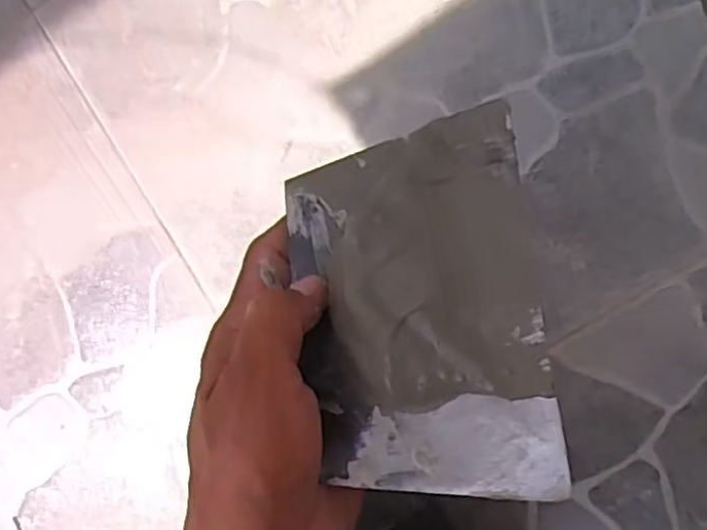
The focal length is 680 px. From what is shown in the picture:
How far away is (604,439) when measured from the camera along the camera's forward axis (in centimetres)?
45.7

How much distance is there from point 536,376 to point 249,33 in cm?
34.7

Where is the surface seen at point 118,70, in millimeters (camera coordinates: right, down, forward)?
(-171, -142, 497)

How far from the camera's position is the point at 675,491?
45.4 centimetres

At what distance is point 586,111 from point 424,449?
299 millimetres

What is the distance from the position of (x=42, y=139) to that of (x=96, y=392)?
19.2 cm

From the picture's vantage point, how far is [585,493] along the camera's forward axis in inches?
18.25

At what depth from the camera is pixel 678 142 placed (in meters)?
0.443

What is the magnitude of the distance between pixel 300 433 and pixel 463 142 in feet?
0.405

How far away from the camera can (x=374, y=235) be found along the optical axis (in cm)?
25.2

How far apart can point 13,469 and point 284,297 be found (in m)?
0.387

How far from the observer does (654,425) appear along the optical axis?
1.487 ft

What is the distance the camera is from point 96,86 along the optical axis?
1.646 ft

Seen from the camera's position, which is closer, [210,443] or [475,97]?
[210,443]

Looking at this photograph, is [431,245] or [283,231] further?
[283,231]

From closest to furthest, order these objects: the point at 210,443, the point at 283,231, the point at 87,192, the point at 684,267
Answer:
the point at 210,443
the point at 283,231
the point at 684,267
the point at 87,192

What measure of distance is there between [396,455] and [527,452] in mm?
46

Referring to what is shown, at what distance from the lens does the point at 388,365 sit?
0.784 feet

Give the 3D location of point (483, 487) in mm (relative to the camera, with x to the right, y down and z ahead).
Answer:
(43, 74, 229)

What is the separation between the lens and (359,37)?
1.534ft

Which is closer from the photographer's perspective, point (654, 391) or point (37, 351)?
point (654, 391)

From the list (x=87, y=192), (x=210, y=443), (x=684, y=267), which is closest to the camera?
(x=210, y=443)

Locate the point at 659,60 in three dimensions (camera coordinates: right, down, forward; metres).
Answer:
(0.198, -0.133, 0.443)
